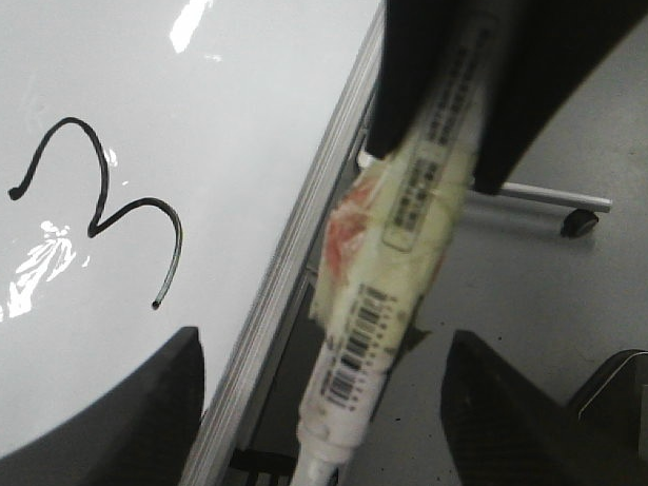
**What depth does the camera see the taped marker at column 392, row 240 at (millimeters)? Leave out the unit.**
96

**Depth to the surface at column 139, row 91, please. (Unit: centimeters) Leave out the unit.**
25.0

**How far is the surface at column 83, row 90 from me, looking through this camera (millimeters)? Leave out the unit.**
235

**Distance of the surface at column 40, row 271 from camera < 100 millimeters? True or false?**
False.

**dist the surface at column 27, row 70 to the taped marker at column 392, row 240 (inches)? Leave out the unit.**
8.0

